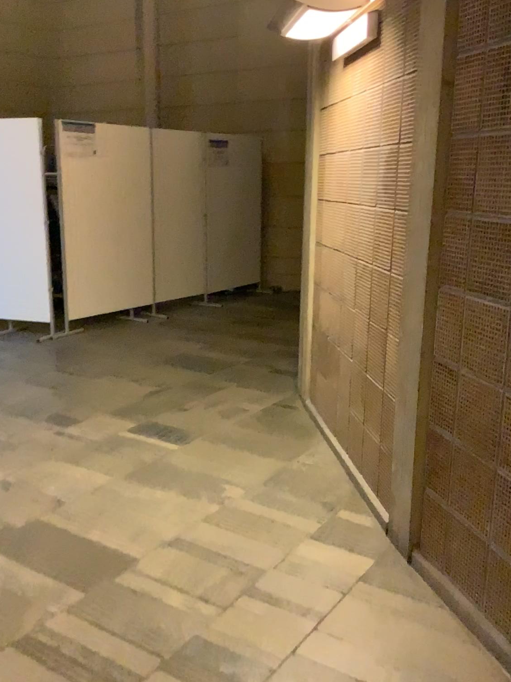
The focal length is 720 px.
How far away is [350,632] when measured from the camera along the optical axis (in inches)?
93.3

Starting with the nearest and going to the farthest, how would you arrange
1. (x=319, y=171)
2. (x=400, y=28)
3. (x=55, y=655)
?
(x=55, y=655), (x=400, y=28), (x=319, y=171)

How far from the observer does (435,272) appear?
100 inches

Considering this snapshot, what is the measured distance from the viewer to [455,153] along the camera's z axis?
7.79ft

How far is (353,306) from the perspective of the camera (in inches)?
136

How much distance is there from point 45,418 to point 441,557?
2651 millimetres

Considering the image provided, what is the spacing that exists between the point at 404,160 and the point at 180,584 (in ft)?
5.80

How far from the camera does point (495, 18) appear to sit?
2.12m

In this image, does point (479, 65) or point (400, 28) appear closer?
point (479, 65)

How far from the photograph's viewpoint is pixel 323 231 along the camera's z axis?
13.0 feet

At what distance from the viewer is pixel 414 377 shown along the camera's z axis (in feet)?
8.86

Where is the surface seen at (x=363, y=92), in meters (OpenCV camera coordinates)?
(0.49, -1.11, 3.26)

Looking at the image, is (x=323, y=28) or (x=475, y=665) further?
(x=323, y=28)

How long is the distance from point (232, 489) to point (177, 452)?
551 mm

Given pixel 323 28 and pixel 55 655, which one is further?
pixel 323 28

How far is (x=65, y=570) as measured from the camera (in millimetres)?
2682

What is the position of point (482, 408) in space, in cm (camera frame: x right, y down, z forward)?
(71, 21, 229)

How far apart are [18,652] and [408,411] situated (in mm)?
1597

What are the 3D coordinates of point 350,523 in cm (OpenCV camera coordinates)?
(41, 79, 311)

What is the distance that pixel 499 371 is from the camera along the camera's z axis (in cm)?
219

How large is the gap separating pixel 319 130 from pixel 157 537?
239cm

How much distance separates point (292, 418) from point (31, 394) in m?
1.80

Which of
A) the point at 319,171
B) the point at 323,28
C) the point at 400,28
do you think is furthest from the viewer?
the point at 319,171
